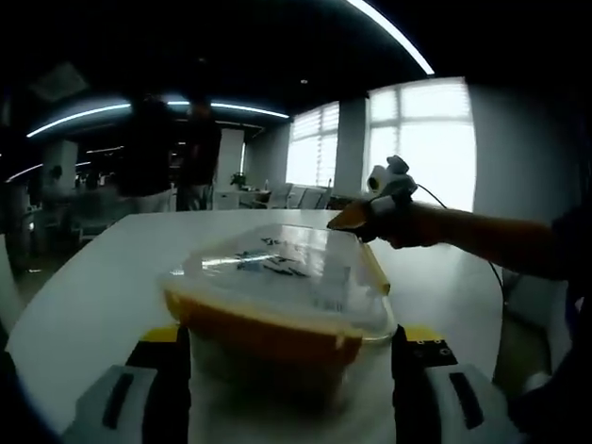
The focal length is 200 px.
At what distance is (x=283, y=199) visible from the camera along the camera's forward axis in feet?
10.435

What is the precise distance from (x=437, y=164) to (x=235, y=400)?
9.007 ft

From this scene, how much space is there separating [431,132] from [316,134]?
102.18 inches

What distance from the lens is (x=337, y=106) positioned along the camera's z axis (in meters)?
3.445

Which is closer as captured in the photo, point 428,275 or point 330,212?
point 428,275

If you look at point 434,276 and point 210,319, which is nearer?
point 210,319

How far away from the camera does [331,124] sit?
3646mm

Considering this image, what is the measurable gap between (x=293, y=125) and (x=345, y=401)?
546.0cm

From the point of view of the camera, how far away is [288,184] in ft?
10.849

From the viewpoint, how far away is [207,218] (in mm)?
804

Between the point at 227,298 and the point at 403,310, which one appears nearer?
the point at 227,298

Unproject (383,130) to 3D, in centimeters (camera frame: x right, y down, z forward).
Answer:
(134.0, -143.1, 264.5)

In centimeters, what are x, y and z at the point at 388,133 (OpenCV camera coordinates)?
(139.0, -135.2, 256.2)

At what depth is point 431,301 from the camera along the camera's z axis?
261 millimetres

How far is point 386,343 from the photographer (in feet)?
0.546

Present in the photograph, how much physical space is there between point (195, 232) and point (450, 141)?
2.707 meters

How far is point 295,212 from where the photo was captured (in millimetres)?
1158

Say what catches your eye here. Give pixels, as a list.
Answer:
- clear-lidded yellow storage box (279, 297)
